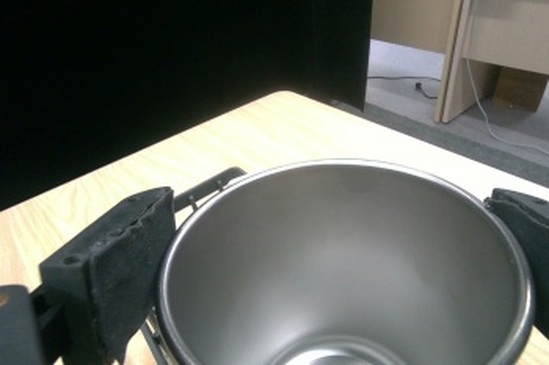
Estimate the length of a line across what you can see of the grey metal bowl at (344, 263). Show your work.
Real span ~ 8.3 cm
Edge pixels: (165, 262), (524, 262)
Span in the image = 524 - 165 = 359 px
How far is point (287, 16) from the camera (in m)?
1.087
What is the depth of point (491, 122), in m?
1.669
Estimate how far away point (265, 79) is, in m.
1.117
